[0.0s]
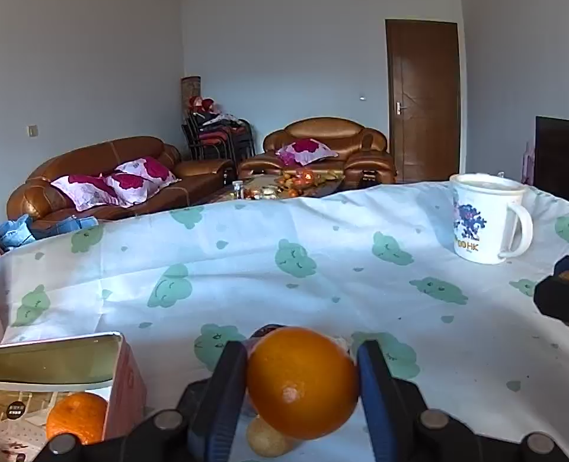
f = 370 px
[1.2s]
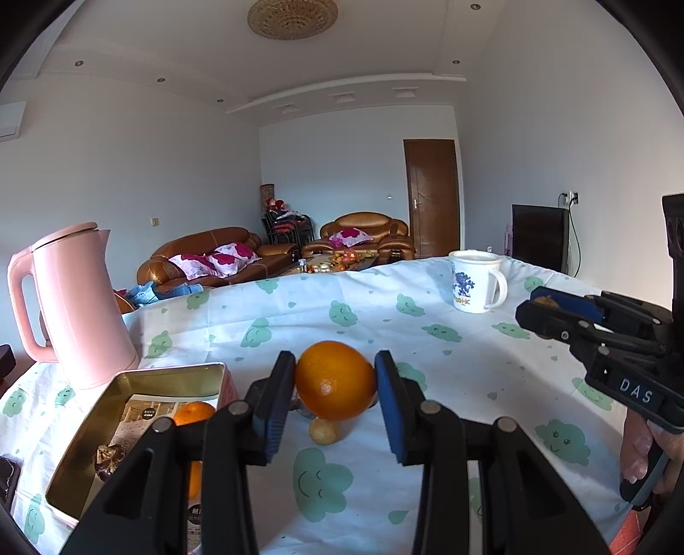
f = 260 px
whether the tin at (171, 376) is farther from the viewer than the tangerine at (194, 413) Yes
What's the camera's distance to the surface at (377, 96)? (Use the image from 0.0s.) It's roughly 402.9 centimetres from the lens.
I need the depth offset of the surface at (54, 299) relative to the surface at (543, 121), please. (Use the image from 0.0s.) My estimate is -120.7 centimetres.
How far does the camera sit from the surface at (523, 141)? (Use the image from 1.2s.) It's roughly 177.3 centimetres from the lens.
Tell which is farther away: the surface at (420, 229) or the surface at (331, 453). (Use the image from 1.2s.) I think the surface at (420, 229).
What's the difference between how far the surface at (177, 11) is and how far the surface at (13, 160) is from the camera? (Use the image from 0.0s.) 193.0 centimetres, approximately.
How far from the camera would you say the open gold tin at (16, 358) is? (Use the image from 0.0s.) It's 20.9 centimetres away.
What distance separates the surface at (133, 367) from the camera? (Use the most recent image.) The depth is 29.4 centimetres.
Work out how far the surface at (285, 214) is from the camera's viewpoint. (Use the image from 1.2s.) Its depth is about 412.7 centimetres.
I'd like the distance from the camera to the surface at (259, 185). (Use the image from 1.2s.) Its depth is about 437.5 centimetres.
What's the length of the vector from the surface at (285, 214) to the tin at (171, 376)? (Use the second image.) About 417.3 centimetres.
